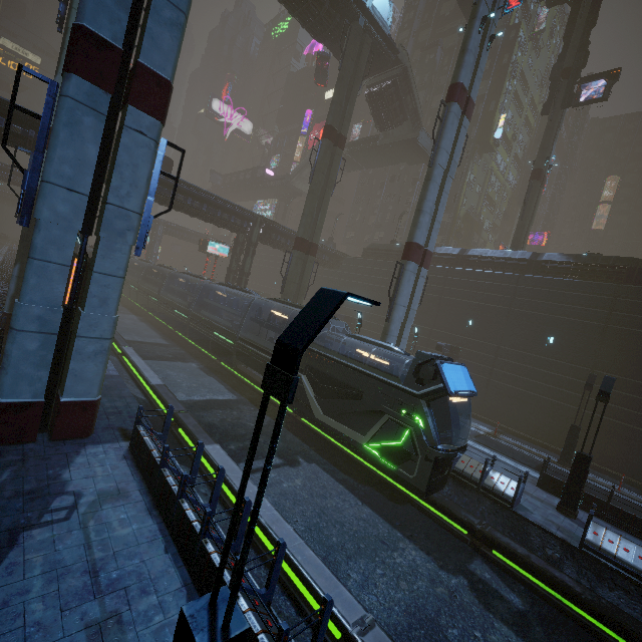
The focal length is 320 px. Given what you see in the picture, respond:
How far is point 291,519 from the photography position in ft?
32.2

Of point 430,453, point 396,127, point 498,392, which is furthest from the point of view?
point 396,127

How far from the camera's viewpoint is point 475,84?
18.6 m

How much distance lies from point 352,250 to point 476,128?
23.6m

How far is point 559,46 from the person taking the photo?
51.9 metres

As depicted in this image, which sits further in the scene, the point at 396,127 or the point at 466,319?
the point at 396,127

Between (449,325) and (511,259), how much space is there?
24.3 feet

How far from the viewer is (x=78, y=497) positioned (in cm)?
708

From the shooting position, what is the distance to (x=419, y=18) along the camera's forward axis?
168 ft

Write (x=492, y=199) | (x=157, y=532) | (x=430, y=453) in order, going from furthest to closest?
(x=492, y=199) > (x=430, y=453) > (x=157, y=532)

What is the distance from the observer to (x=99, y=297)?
8.69 meters

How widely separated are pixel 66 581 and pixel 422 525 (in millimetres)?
10211

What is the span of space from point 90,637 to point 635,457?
27876 millimetres

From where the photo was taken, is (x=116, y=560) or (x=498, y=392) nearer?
(x=116, y=560)

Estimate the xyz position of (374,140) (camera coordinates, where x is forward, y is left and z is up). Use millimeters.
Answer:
(40344, -6745, 22630)

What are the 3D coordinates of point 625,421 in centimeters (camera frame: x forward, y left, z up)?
(2044, -1938, -642)

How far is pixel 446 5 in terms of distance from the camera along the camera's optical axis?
4866cm

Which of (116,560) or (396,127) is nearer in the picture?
(116,560)

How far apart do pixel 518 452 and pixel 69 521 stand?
69.3ft

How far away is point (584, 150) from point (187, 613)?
103 m

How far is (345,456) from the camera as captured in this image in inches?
586

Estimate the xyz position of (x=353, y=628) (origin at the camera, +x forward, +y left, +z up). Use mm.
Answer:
(6156, -625, -5897)

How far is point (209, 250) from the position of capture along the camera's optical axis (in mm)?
37562
